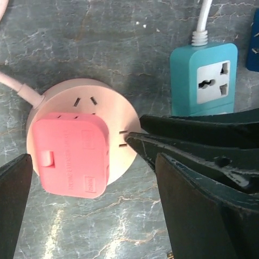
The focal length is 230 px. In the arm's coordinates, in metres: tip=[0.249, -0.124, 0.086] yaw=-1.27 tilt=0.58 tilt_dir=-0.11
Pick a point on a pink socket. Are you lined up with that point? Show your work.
Pink socket: at (63, 100)
Going straight down, the gripper lands at: (87, 149)
Gap right in the image ≈ -0.011 m
Gap up in the image ≈ 0.030 m
Image right, in the arm's axes = (cos(yaw), sin(yaw)) = (cos(-1.27), sin(-1.27)) = (0.296, -0.955)
Image up, in the arm's axes = (-sin(yaw), cos(yaw)) = (0.955, 0.296)
Move = gap right * image right + gap up * image up = -0.011 * (0.296, -0.955) + 0.030 * (0.955, 0.296) = (0.025, 0.019) m
Target = tip + move = (0.249, -0.124) + (0.025, 0.019) = (0.274, -0.105) m
Length of the move = sqrt(0.025^2 + 0.019^2) = 0.031 m
Lined up (within 0.02 m)? 0.031 >= 0.02, so no
